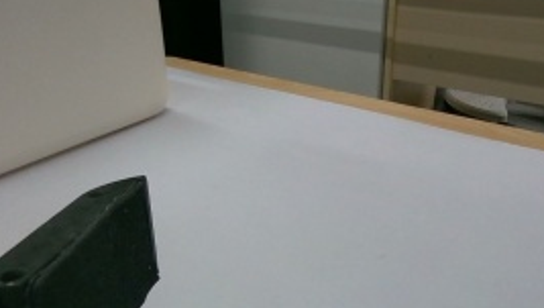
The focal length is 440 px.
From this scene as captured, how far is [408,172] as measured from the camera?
0.361m

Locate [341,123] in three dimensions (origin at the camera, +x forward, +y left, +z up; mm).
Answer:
(465, -74, 32)

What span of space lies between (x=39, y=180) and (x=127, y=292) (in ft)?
1.120

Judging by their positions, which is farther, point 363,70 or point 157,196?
point 363,70

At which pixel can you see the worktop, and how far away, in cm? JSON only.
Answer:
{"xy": [345, 217], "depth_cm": 31.0}

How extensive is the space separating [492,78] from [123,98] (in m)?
1.237

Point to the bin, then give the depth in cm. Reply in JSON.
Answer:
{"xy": [21, 64], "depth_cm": 37.2}

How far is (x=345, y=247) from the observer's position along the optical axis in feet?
0.917

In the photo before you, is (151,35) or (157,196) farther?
(151,35)

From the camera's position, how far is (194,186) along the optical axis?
36.1cm

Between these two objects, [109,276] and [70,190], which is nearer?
[109,276]

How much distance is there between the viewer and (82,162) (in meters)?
0.411

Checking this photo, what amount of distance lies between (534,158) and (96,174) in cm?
38.1

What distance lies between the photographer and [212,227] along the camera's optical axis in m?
0.309

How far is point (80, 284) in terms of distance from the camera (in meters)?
0.072

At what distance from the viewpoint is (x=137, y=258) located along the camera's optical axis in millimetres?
88

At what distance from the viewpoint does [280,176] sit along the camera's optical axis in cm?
36.9

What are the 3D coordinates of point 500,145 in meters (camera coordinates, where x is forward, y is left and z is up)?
(0.398, -0.216, 0.008)

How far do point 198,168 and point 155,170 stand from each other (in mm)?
36
